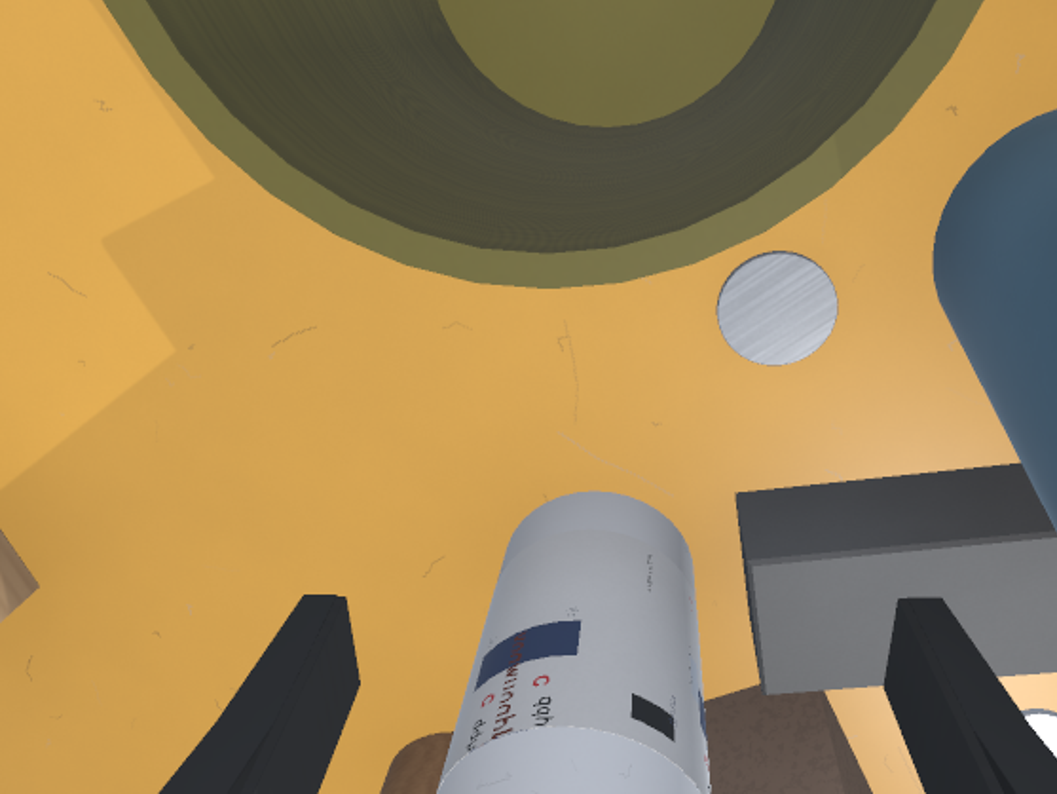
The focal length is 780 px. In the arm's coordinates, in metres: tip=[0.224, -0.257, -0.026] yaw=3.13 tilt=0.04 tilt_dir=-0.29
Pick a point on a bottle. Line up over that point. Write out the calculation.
Bottle: at (587, 660)
Spot straight below the gripper: (632, 420)
Error right in the picture ~ -0.006 m
Error up in the picture ~ -0.018 m
Picture right, in the arm's axes = (cos(yaw), sin(yaw)) = (cos(3.13), sin(3.13)) = (-1.000, 0.012)
Picture up, in the arm's axes = (-sin(yaw), cos(yaw)) = (-0.012, -1.000)
Move = error right * picture right + error up * picture up = -0.006 * (-1.000, 0.012) + (-0.018) * (-0.012, -1.000) = (0.006, 0.018) m
Goal = tip + move = (0.224, -0.257) + (0.006, 0.018) = (0.230, -0.239) m
Length of the move = sqrt(0.006**2 + 0.018**2) = 0.019 m
Lined up to begin with (within 0.02 m)? 0.019 < 0.02, so yes
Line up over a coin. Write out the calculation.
Coin: at (777, 308)
Spot straight below the gripper: (632, 420)
Error right in the picture ~ 0.030 m
Error up in the picture ~ 0.027 m
Picture right, in the arm's axes = (cos(yaw), sin(yaw)) = (cos(3.13), sin(3.13)) = (-1.000, 0.012)
Picture up, in the arm's axes = (-sin(yaw), cos(yaw)) = (-0.012, -1.000)
Move = error right * picture right + error up * picture up = 0.030 * (-1.000, 0.012) + 0.027 * (-0.012, -1.000) = (-0.030, -0.027) m
Goal = tip + move = (0.224, -0.257) + (-0.030, -0.027) = (0.194, -0.284) m
Length of the move = sqrt((-0.030)**2 + (-0.027)**2) = 0.040 m
Lined up to begin with (within 0.02 m)? 0.040 >= 0.02, so no
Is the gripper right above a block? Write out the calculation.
Block: at (902, 548)
Spot straight below the gripper: (632, 420)
Error right in the picture ~ 0.053 m
Error up in the picture ~ -0.013 m
Picture right, in the arm's axes = (cos(yaw), sin(yaw)) = (cos(3.13), sin(3.13)) = (-1.000, 0.012)
Picture up, in the arm's axes = (-sin(yaw), cos(yaw)) = (-0.012, -1.000)
Move = error right * picture right + error up * picture up = 0.053 * (-1.000, 0.012) + (-0.013) * (-0.012, -1.000) = (-0.053, 0.014) m
Goal = tip + move = (0.224, -0.257) + (-0.053, 0.014) = (0.171, -0.243) m
Length of the move = sqrt((-0.053)**2 + 0.014**2) = 0.055 m
Lined up (within 0.02 m)? 0.055 >= 0.02, so no
